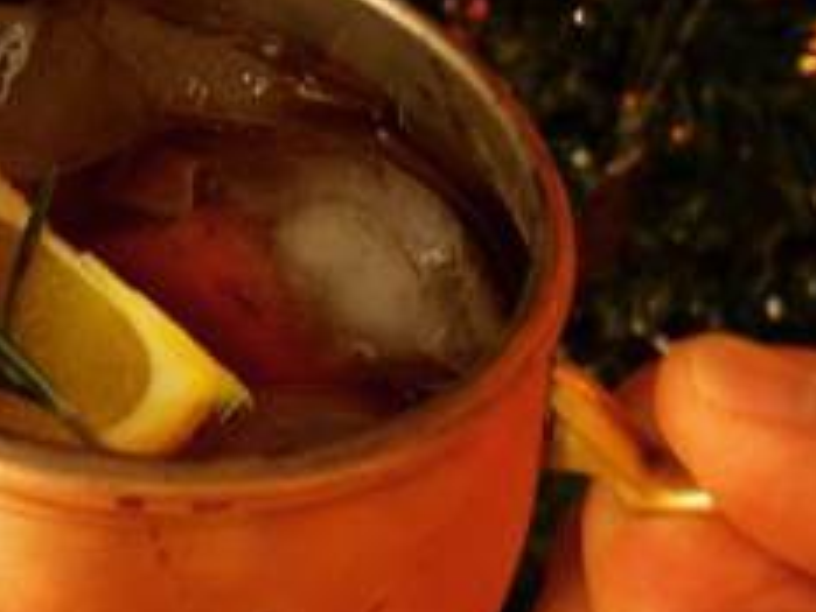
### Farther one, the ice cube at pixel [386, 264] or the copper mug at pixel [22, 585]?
The ice cube

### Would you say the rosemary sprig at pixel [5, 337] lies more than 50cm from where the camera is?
No

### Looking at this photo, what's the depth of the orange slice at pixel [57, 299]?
29.1cm

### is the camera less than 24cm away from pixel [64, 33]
No

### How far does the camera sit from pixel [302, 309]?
30.8cm

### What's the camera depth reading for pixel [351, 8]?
31.3cm

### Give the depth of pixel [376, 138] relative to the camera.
32.3cm

